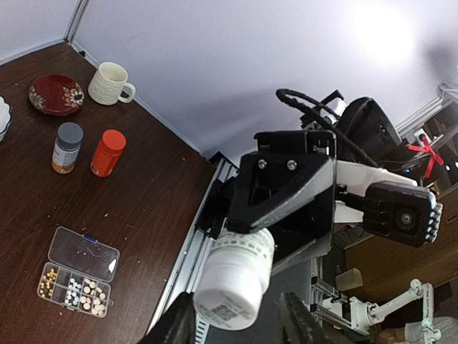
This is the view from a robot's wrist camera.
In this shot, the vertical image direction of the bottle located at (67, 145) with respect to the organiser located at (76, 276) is up.
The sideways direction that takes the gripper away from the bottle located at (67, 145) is right.
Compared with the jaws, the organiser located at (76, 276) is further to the left in the image.
